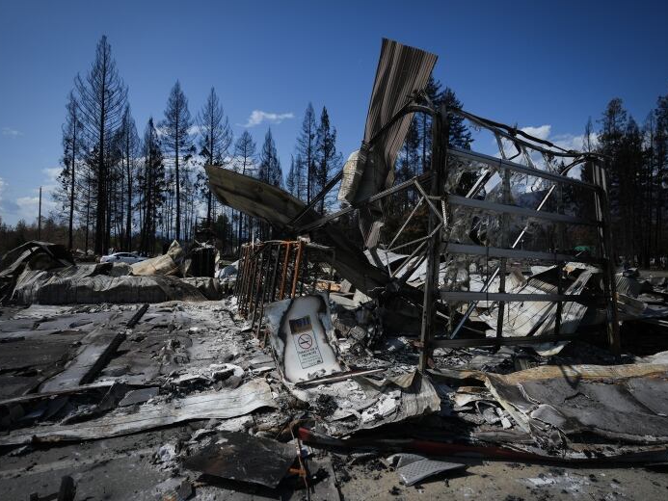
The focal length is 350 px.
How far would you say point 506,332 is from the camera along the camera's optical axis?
5370 millimetres

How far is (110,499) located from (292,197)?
15.7 feet

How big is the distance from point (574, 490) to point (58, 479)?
128 inches

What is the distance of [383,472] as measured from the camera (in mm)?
2364

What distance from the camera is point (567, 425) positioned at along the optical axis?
2.74 m

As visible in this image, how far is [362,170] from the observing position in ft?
16.5

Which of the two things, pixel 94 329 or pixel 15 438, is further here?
pixel 94 329

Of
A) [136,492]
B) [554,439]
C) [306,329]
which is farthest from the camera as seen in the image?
[306,329]

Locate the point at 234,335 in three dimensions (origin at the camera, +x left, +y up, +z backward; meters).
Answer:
(1.74, -1.49, -6.21)

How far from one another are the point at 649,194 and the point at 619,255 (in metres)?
7.60

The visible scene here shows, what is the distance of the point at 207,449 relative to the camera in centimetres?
244

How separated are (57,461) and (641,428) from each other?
4.28 m

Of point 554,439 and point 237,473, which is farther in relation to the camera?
point 554,439

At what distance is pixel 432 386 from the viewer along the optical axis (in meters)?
2.99

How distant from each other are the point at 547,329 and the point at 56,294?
11.8 meters

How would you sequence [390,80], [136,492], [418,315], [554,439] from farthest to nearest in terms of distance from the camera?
1. [418,315]
2. [390,80]
3. [554,439]
4. [136,492]

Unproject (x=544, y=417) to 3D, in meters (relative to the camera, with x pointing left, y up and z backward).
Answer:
(-1.68, -1.34, -2.85)

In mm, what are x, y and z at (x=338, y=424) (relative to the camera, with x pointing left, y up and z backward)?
(-38, -1407, -2872)

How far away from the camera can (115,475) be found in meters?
2.29

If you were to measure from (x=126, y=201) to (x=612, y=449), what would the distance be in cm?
4032

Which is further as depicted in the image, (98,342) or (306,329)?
(98,342)

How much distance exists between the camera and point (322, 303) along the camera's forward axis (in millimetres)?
4280

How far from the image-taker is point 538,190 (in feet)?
16.0
